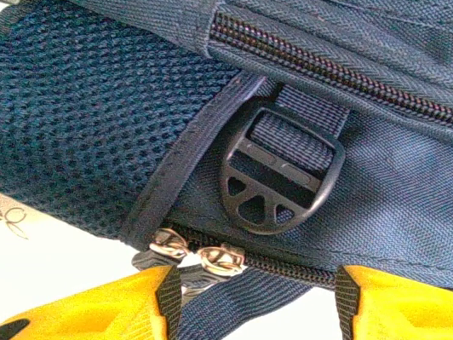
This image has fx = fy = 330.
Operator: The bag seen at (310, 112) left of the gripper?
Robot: No
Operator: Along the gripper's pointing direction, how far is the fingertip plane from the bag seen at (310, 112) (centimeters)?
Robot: I'd say 4.5 centimeters.
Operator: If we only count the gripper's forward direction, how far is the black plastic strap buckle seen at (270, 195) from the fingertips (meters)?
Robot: About 0.026 meters, forward only.
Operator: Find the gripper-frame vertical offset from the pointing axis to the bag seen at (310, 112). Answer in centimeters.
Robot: The gripper should go 3.5 centimeters up.
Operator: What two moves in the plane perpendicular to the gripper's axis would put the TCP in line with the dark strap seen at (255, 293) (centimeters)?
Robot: Move 0.1 centimeters left and 3.4 centimeters down.
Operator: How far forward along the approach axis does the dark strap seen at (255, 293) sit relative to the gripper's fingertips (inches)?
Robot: Close to 1.1 inches.
